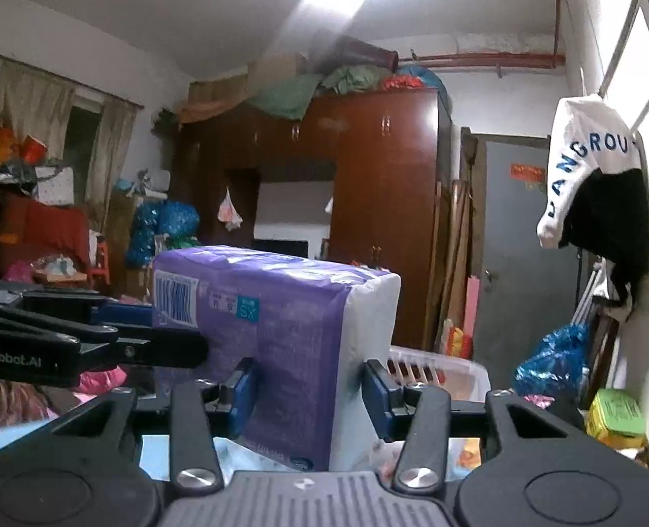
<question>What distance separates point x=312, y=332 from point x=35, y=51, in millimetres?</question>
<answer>~4282 millimetres.</answer>
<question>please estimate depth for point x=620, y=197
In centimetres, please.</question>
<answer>~103.9 centimetres.</answer>
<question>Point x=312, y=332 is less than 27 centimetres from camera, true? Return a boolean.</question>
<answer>True</answer>
